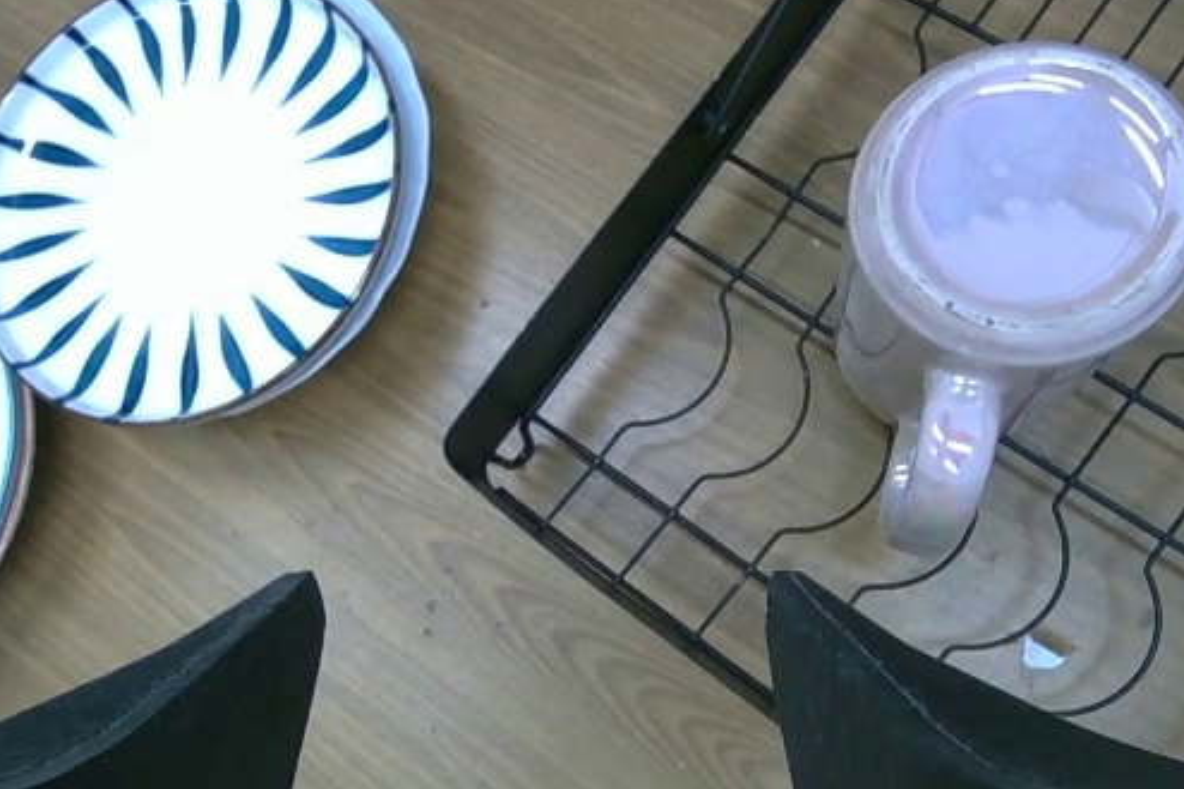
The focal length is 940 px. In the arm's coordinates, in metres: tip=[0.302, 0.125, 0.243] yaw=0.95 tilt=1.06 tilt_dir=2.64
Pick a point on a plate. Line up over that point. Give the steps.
Plate: pixel (180, 207)
Going straight down, the gripper lands at: (682, 620)
Gap right in the image ≈ -0.207 m
Gap up in the image ≈ 0.176 m
Image right, in the arm's axes = (cos(yaw), sin(yaw)) = (cos(0.95), sin(0.95)) = (0.582, 0.813)
Image up, in the arm's axes = (-sin(yaw), cos(yaw)) = (-0.813, 0.582)
Move = gap right × image right + gap up × image up = -0.207 × (0.582, 0.813) + 0.176 × (-0.813, 0.582) = (-0.264, -0.066) m
New position = tip + move = (0.302, 0.125) + (-0.264, -0.066) = (0.038, 0.059) m
Distance to move = √((-0.264)² + (-0.066)²) = 0.272 m
Already lined up (within 0.02 m)? 0.272 ≥ 0.02, so no
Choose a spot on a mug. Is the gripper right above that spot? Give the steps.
Mug: pixel (1034, 195)
Going straight down, the gripper lands at: (682, 620)
Gap right in the image ≈ 0.101 m
Gap up in the image ≈ 0.097 m
Image right, in the arm's axes = (cos(yaw), sin(yaw)) = (cos(0.95), sin(0.95)) = (0.582, 0.813)
Image up, in the arm's axes = (-sin(yaw), cos(yaw)) = (-0.813, 0.582)
Move = gap right × image right + gap up × image up = 0.101 × (0.582, 0.813) + 0.097 × (-0.813, 0.582) = (-0.020, 0.139) m
New position = tip + move = (0.302, 0.125) + (-0.020, 0.139) = (0.282, 0.264) m
Distance to move = √((-0.020)² + 0.139²) = 0.140 m
Lined up (within 0.02 m)? 0.140 ≥ 0.02, so no
